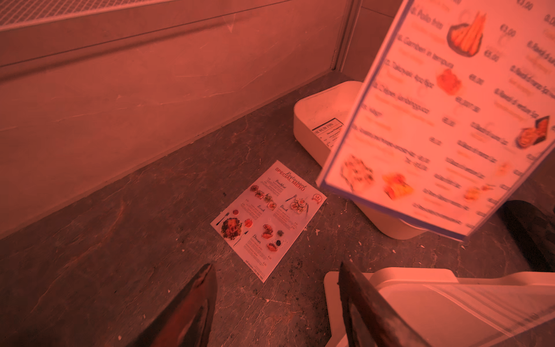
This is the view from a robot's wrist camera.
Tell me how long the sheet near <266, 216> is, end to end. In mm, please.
198 mm
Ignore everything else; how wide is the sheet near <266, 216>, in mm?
141 mm
